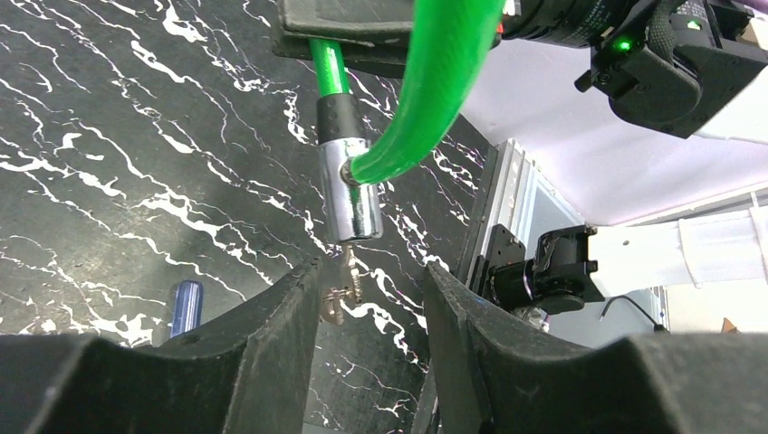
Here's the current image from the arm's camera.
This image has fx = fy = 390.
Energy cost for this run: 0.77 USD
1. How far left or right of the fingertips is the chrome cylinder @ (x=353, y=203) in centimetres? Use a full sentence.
The left/right displacement of the chrome cylinder @ (x=353, y=203) relative to the tool tip is 0.6 cm left.
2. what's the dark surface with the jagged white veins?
marble-look countertop
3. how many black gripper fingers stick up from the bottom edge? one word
Two
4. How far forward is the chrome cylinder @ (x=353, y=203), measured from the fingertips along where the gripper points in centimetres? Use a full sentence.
Looking down the gripper's axis, the fingertips are behind the chrome cylinder @ (x=353, y=203) by 1.4 cm.
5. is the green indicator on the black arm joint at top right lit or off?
The green indicator is lit.
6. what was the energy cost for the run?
The energy cost for the run was 0.77 USD.
